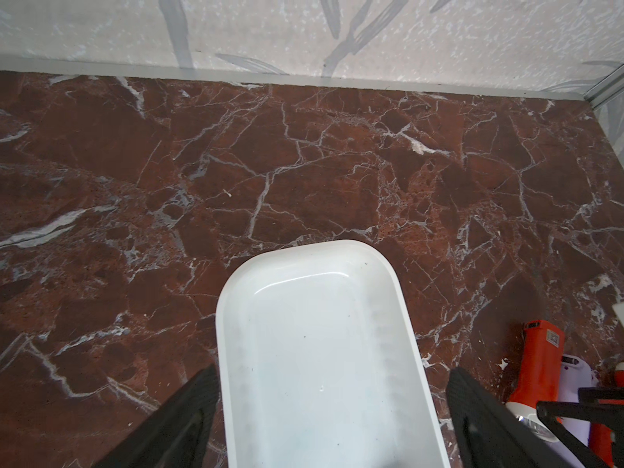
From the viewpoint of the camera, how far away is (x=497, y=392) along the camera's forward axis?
0.295 m

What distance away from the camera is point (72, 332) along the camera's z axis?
0.254 m

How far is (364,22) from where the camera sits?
0.358 metres

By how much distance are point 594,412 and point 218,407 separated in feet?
1.040

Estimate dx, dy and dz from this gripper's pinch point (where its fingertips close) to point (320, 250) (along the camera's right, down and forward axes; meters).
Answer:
(0.001, -0.035, 0.153)

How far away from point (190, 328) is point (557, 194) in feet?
1.857

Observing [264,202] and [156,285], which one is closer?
[156,285]

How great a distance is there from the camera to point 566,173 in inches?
16.77

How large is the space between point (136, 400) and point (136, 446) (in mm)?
232

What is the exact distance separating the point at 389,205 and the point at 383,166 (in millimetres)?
57

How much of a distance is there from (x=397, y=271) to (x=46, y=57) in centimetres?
49.7

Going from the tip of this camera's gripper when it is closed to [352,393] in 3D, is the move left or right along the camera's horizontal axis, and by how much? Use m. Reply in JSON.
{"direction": "right", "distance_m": 0.035}

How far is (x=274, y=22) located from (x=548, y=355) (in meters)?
0.511

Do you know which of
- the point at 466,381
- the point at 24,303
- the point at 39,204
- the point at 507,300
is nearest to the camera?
the point at 466,381

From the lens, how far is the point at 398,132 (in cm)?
38.9

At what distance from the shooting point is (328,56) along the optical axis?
39.5 cm

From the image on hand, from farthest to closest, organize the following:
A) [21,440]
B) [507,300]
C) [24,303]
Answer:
[507,300]
[24,303]
[21,440]

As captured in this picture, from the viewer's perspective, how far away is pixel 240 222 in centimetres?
31.0

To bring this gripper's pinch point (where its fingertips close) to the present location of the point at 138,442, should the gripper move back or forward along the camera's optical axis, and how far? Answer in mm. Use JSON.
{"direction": "back", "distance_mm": 30}

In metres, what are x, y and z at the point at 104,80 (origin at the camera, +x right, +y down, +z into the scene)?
(-0.250, -0.174, 0.338)

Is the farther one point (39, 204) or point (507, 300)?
point (507, 300)

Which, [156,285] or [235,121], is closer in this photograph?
[156,285]

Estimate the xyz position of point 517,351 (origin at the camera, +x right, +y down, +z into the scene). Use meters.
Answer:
(0.261, 0.140, 0.314)

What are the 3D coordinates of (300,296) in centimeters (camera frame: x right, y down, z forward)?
(-1.1, 6.5, 29.2)

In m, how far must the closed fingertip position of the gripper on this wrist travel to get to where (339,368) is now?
0.200

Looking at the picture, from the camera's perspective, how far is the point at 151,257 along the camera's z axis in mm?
283

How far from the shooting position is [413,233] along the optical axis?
340 mm
